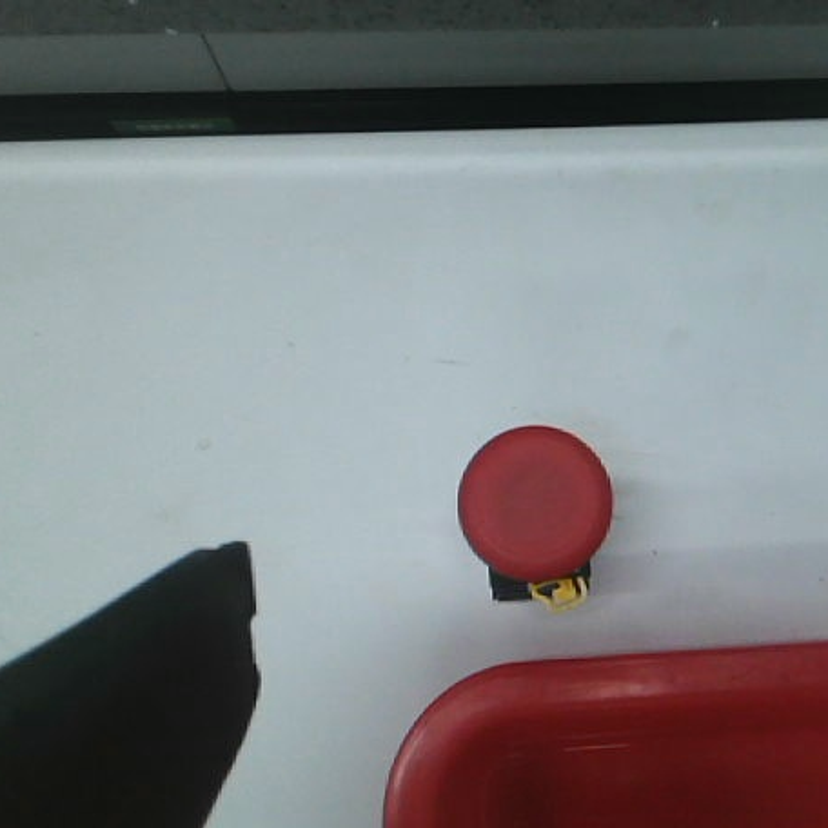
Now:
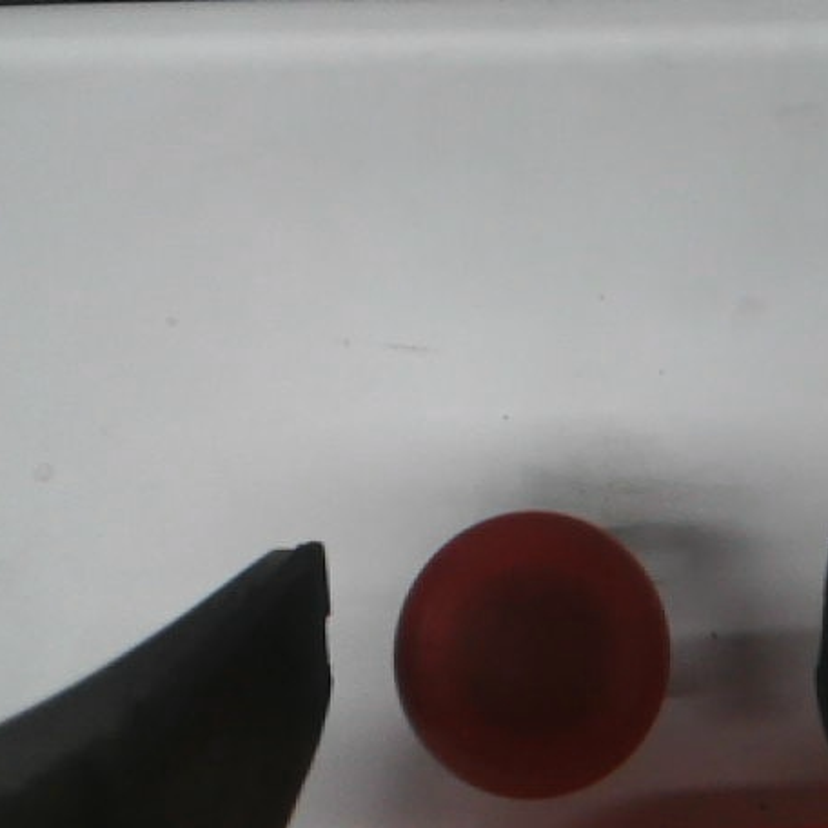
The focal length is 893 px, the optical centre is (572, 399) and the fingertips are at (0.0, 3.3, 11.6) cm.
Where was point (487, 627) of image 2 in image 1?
[511, 477]
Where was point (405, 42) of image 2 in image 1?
[449, 163]
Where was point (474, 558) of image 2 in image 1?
[501, 446]
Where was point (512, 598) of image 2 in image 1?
[524, 465]
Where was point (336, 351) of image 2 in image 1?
[401, 365]
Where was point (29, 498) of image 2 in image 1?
[193, 461]
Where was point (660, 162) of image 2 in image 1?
[618, 241]
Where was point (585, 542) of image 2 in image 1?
[564, 439]
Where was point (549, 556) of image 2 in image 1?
[544, 445]
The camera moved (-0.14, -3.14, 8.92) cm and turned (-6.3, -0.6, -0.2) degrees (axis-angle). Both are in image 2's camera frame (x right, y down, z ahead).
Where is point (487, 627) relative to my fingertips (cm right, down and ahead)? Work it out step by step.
Match in image 1: (511, 477)
Lens distortion: small
Without the rotation = (511, 477) rotated by (6.3, 0.6, 0.2) degrees = (520, 378)
Parallax in y = 378 - 627 = -249 px
Pixels from centre = 378 - 399 = -21 px
Depth = (focal length * move down - pixels from centre * move ahead) / parallax = (893 * (-3.14) - (-21) * 8.92) / (-249) = (-2804.02 - (-187.32)) / (-249) = -2616.7 / (-249) = 10.5 cm
Right of the camera = (x - centre x) * depth / focal length = (487 - 572) * 10.5 / 893 = -1.0 cm
Down from the camera = (y - centre y) * depth / focal length = (627 - 399) * 10.5 / 893 = 2.7 cm
Offset = (right, down, depth) - fingertips = (-1.0, 2.7, 10.5) - (0.0, 3.3, 11.6) = (-1.0, -0.6, -1.1) cm
Between the fingers? yes
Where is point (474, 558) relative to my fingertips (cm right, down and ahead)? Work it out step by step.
Match in image 1: (501, 446)
Lens distortion: small
Without the rotation = (501, 446) rotated by (6.3, 0.6, 0.2) degrees = (510, 347)
Parallax in y = 347 - 558 = -211 px
Pixels from centre = 347 - 399 = -52 px
Depth = (focal length * move down - pixels from centre * move ahead) / parallax = (893 * (-3.14) - (-52) * 8.92) / (-211) = (-2804.02 - (-463.84)) / (-211) = -2340.18 / (-211) = 11.1 cm
Right of the camera = (x - centre x) * depth / focal length = (474 - 572) * 11.1 / 893 = -1.2 cm
Down from the camera = (y - centre y) * depth / focal length = (558 - 399) * 11.1 / 893 = 2.0 cm
Offset = (right, down, depth) - fingertips = (-1.2, 2.0, 11.1) - (0.0, 3.3, 11.6) = (-1.2, -1.3, -0.5) cm
Between the fingers? maybe
